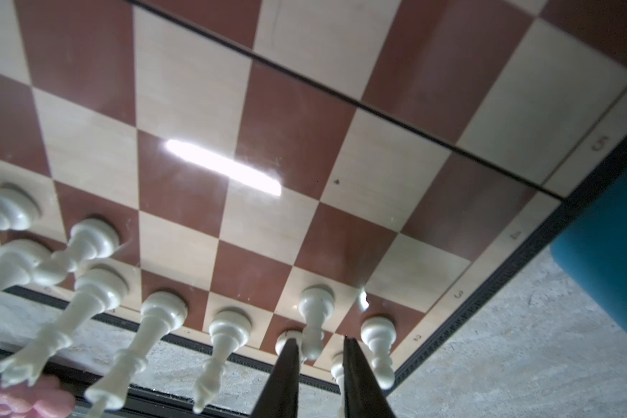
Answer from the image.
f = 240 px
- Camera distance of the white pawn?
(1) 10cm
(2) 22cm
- (1) 10cm
